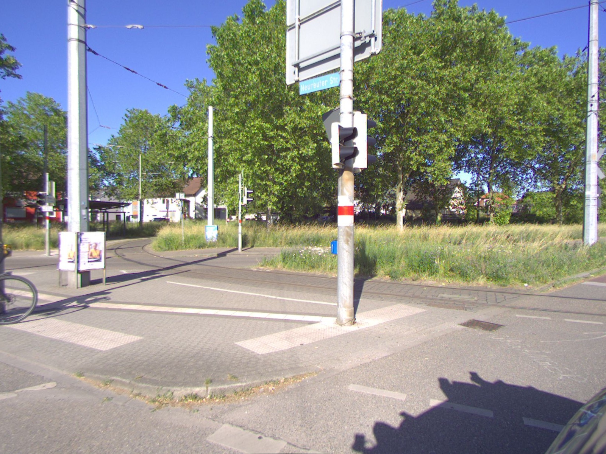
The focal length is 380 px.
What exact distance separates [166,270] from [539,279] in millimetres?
10052

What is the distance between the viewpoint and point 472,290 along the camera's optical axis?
8.34m

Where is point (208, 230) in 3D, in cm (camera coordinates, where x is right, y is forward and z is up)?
(-509, 2004, -18)

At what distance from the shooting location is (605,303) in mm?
7181

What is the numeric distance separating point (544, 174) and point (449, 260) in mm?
42992

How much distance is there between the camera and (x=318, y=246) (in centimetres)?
1976

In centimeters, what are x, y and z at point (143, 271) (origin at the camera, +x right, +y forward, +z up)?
(-475, 1106, -127)

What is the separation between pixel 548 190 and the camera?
1449 inches

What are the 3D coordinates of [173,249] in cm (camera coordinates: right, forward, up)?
(-652, 1862, -110)

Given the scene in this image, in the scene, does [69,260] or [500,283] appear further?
[500,283]

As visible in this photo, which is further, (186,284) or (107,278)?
(107,278)

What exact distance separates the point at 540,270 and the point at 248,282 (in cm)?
730

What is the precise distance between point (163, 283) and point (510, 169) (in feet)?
144

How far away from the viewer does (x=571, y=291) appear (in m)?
8.34

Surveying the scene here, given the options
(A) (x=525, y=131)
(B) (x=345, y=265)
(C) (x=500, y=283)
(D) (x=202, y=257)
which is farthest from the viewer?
(A) (x=525, y=131)

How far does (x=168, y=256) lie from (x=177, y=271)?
5.31m

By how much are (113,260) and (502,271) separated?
42.7 ft

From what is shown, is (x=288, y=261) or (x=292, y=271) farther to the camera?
(x=288, y=261)

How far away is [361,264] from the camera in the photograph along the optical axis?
1113 cm

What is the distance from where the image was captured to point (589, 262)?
38.2ft

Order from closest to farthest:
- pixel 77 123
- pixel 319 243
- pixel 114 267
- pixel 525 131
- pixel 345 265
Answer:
pixel 77 123 → pixel 345 265 → pixel 114 267 → pixel 319 243 → pixel 525 131

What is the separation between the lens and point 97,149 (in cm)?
5106

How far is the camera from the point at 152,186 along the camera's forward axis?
4857 centimetres
